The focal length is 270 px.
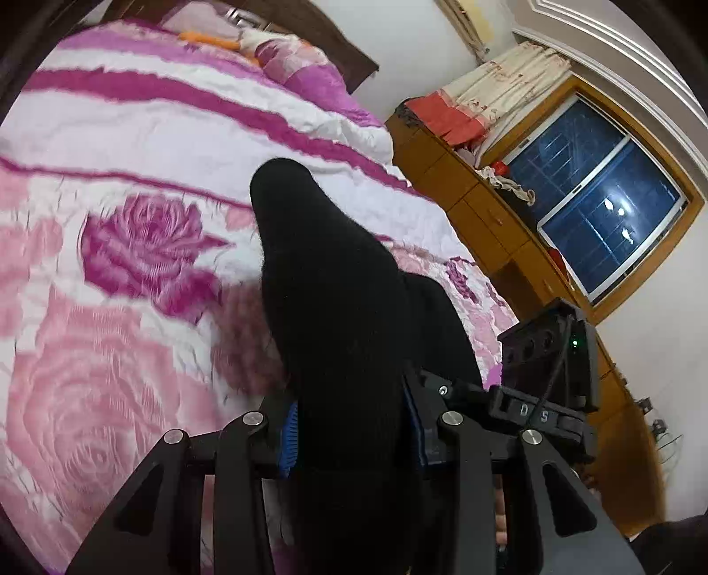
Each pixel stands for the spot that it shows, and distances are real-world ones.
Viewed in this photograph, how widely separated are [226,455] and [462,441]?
2.62 inches

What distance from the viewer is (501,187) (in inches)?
64.86

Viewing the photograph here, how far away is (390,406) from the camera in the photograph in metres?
0.092

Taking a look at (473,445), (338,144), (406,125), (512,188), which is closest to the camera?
(473,445)

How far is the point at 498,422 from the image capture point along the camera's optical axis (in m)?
0.105

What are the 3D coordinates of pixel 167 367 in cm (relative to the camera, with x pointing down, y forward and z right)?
(3.8, 12.0, -10.2)

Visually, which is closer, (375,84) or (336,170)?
(336,170)

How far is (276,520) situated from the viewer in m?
0.102

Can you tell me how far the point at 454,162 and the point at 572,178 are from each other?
3.448 ft

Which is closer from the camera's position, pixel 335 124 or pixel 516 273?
pixel 335 124

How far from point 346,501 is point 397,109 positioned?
263.2cm

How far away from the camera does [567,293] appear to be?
1.160 metres

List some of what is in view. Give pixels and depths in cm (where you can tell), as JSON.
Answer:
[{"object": "dark window", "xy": [606, 217]}, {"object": "small black garment", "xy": [336, 301], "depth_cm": 10.6}, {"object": "pink rose-patterned bedspread", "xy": [110, 354]}]

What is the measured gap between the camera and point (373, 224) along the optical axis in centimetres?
40.7

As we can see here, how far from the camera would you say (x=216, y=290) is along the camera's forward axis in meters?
0.173

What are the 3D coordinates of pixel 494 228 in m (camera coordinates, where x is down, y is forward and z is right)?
(-0.422, 1.470, 0.854)

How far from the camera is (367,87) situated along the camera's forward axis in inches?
68.82

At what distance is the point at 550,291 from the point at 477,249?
1.723ft
